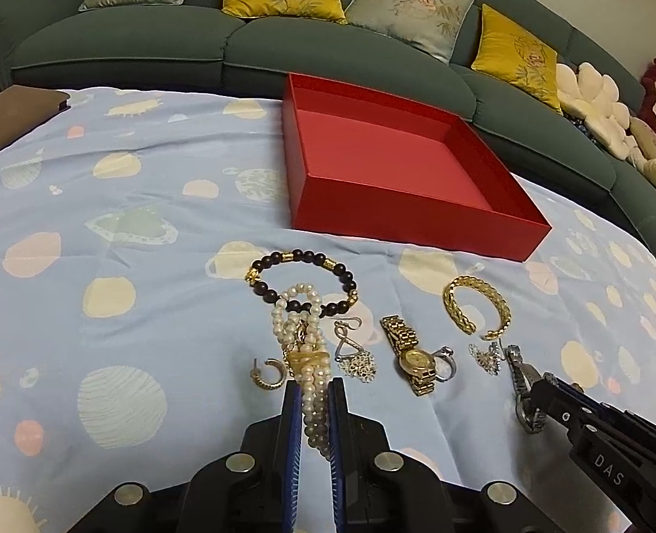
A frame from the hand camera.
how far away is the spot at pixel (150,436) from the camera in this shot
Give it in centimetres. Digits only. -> 14.5
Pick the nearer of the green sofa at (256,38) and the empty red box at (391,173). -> empty red box
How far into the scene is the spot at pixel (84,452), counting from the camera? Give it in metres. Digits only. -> 0.127
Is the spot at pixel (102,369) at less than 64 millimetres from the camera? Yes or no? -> no
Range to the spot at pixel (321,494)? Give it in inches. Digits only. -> 5.9
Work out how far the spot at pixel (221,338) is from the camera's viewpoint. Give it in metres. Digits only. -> 0.194
